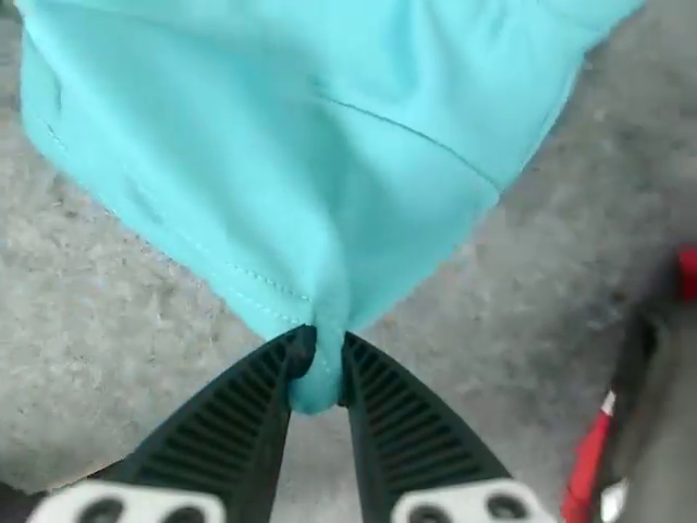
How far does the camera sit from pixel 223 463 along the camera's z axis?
0.279 feet

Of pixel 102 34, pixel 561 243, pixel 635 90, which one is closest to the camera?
pixel 102 34

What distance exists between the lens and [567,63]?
162mm

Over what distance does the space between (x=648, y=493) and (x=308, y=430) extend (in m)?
0.144

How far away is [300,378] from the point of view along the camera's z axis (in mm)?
118

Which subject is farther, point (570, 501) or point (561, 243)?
point (570, 501)

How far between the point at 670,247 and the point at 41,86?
240 millimetres

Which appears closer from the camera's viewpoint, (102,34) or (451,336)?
(102,34)

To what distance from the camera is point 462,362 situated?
0.726ft

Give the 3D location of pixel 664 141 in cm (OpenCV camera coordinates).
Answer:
(11.3, -4.4, 18.1)

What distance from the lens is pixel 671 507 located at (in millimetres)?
192

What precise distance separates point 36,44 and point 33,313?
113 millimetres

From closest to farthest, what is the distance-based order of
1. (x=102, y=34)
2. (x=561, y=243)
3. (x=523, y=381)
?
1. (x=102, y=34)
2. (x=561, y=243)
3. (x=523, y=381)

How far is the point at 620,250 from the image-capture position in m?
0.198

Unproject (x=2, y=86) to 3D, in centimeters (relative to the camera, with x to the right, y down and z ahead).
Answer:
(-12.7, -6.3, 17.4)

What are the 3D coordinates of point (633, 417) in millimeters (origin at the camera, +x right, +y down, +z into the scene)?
(100, 57, 179)

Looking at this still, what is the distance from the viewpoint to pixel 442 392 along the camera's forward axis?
0.228 m

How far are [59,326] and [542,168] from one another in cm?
21.1

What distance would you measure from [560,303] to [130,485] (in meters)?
0.180

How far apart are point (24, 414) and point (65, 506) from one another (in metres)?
0.204

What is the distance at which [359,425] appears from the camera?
0.100 m

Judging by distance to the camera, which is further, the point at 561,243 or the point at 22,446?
the point at 22,446

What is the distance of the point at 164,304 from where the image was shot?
21.0 centimetres
